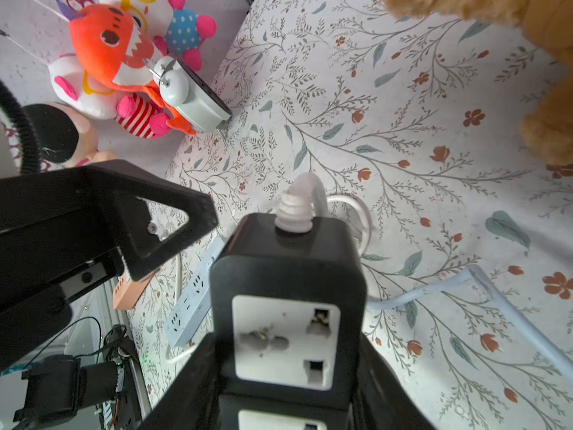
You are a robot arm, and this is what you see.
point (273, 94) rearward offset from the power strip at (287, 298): 0.340 meters
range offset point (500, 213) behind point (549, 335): 0.030 meters
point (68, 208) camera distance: 0.117 meters
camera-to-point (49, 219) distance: 0.110 meters
